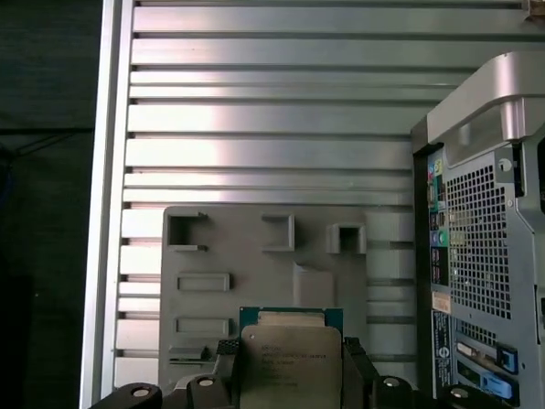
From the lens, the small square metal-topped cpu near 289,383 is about 149 millimetres away.
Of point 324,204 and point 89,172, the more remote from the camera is point 89,172.
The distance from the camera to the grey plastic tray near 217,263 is 385 millimetres.
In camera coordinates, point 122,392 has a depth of 100 millimetres.
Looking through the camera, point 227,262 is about 385 millimetres away.
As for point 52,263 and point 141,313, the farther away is point 52,263.
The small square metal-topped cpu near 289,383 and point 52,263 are 1332 millimetres apart.
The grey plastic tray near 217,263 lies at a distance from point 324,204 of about 132 millimetres.
